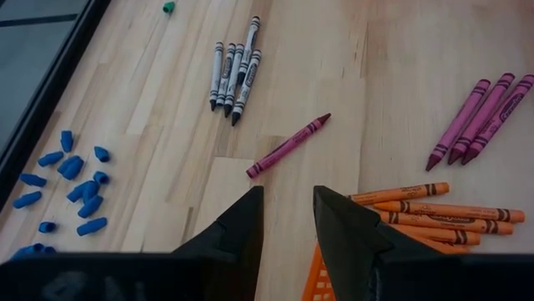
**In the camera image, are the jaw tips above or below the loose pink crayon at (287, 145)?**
Below.

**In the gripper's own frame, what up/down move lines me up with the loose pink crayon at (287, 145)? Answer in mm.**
Down by 21 millimeters.

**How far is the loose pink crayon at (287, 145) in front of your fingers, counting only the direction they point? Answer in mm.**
132 millimeters.

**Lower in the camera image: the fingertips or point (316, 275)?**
Point (316, 275).

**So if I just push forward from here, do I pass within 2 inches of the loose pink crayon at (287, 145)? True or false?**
True.

